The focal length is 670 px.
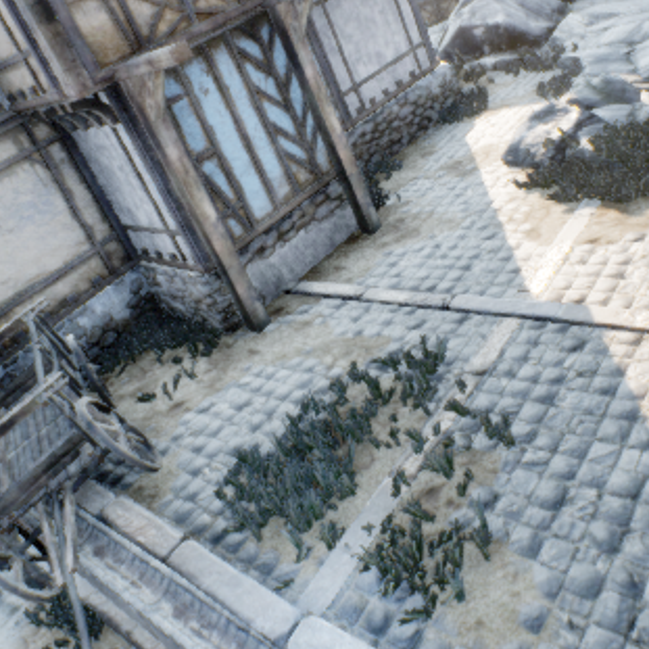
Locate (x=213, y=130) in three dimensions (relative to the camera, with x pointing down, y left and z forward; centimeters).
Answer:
(-283, 159, 921)

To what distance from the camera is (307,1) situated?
28.3 feet

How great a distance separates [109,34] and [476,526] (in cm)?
681

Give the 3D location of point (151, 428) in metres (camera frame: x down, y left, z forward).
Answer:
(1.21, 2.18, 8.83)

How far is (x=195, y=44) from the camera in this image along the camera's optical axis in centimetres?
872

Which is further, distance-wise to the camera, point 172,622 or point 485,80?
point 485,80

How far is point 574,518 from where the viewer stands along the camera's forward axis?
5.46 metres

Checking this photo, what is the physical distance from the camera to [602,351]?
6.71m

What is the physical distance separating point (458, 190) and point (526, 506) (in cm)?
643

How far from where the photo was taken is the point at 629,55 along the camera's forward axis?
12385 mm

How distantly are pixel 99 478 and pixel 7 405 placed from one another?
180 cm

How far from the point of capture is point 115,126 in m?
8.78

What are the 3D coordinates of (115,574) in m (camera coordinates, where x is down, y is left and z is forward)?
(2.28, 1.99, 6.95)

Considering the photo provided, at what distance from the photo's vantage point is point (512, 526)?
222 inches

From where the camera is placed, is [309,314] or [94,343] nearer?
[309,314]

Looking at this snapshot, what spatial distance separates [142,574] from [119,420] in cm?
212

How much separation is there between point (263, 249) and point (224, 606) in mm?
5335

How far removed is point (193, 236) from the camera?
928cm

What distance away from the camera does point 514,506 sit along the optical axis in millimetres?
5769

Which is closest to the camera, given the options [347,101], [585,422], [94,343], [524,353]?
[585,422]

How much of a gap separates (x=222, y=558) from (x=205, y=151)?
526 centimetres

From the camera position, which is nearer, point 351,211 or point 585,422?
point 585,422

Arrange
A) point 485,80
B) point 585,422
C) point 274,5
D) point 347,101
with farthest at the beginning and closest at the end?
point 485,80
point 347,101
point 274,5
point 585,422
